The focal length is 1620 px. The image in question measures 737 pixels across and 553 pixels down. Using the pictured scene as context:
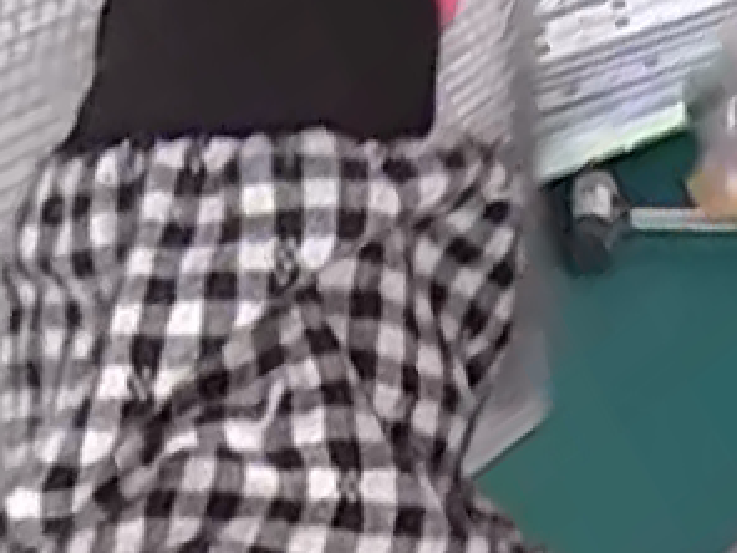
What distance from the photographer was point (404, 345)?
0.258m

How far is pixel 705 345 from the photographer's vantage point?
0.715 meters

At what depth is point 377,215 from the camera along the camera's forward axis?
245mm

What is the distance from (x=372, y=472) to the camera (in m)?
0.236

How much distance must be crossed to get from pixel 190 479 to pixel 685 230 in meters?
0.520

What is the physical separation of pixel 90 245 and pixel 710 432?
506mm

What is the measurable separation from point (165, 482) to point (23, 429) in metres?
0.043

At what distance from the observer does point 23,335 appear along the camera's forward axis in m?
0.279

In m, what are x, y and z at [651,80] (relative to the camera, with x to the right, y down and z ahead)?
(0.135, -0.093, 0.763)

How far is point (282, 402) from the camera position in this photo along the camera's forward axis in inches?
9.31

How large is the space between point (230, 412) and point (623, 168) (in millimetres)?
539

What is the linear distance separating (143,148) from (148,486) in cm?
5.2

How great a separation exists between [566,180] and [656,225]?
47 mm

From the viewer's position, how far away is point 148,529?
0.244 metres

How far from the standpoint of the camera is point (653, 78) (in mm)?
763

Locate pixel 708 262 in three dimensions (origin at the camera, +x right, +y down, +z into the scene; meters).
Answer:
(0.153, -0.006, 0.719)

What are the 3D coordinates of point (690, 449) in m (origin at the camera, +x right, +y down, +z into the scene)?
(0.144, 0.077, 0.718)

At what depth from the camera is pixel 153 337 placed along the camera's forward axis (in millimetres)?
239
